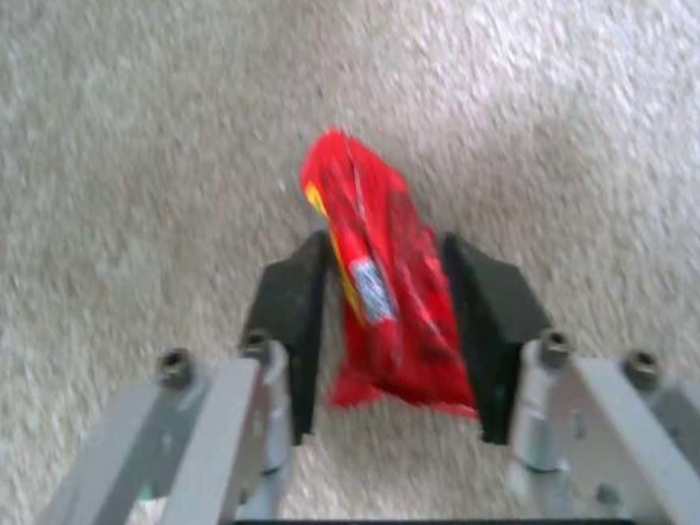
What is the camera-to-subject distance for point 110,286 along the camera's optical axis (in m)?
0.130

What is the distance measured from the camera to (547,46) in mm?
139

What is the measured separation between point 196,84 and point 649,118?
16.0 cm

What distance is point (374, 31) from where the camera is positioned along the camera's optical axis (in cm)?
13.8

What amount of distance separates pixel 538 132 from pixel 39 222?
17.3 cm

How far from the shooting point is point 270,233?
132 millimetres

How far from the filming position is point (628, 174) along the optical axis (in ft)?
0.447

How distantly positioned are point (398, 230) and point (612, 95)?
0.088m

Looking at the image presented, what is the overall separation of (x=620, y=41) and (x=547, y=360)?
113 millimetres

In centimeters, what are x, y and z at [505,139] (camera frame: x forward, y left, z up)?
(13.7, -5.5, 3.3)

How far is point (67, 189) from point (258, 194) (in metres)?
0.065

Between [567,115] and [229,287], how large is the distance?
0.126 metres

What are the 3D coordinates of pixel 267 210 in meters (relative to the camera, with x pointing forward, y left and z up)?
(0.133, 0.028, 0.013)

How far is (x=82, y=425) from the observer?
128 mm

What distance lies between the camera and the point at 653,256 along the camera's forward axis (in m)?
0.135

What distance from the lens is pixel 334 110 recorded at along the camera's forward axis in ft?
0.444

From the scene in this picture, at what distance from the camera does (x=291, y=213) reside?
133mm

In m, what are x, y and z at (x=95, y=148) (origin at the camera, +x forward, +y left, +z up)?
(0.133, 0.087, 0.029)
